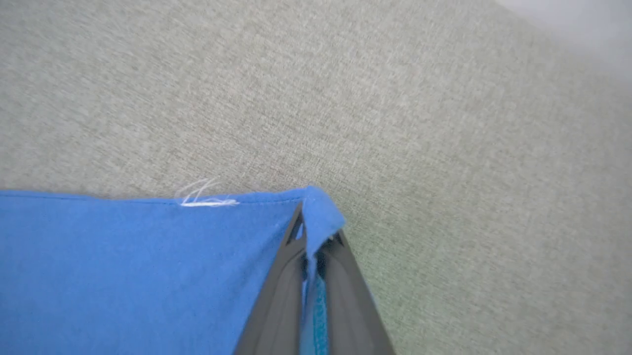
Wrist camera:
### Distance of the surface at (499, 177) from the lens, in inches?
5.4 in.

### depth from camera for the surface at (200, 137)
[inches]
5.1 in.

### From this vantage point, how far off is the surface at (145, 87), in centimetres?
13.1 cm.

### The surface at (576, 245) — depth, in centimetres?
13.8 cm.

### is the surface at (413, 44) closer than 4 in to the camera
No.

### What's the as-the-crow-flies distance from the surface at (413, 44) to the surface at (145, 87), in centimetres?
15.6 cm.

